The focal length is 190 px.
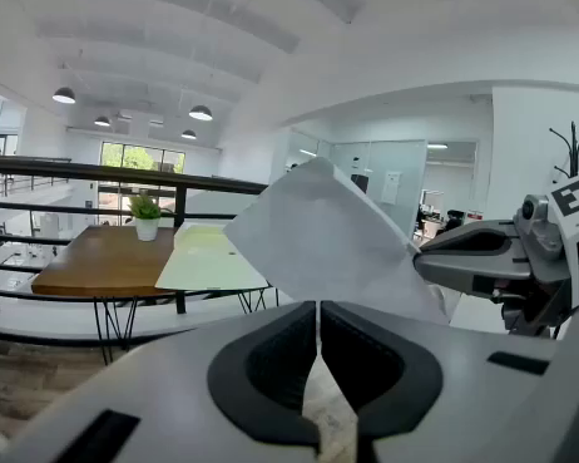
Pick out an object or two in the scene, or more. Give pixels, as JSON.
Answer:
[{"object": "paper", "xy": [318, 239]}]

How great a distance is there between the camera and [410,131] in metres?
2.928

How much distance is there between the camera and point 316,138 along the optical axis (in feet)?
14.376

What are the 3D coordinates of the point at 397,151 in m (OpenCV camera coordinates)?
(2.194, -1.634, 3.254)

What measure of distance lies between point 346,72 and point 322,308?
2985 mm

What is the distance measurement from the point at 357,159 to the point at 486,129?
8.933 ft

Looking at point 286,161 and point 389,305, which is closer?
point 389,305

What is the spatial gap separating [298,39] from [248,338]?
4.435 meters

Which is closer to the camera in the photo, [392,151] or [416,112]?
[416,112]

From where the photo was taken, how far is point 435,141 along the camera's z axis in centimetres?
257.2

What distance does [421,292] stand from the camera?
0.518 ft

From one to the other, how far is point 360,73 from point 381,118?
1.849m

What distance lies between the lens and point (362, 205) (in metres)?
0.146

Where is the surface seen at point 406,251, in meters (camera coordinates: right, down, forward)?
(0.110, 0.021, 0.159)

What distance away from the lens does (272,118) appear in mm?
3449

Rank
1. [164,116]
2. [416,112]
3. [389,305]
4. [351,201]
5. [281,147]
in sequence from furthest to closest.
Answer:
1. [164,116]
2. [281,147]
3. [416,112]
4. [389,305]
5. [351,201]

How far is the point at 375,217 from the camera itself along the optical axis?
149 mm

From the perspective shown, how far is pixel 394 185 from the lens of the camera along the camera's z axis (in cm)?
335.4
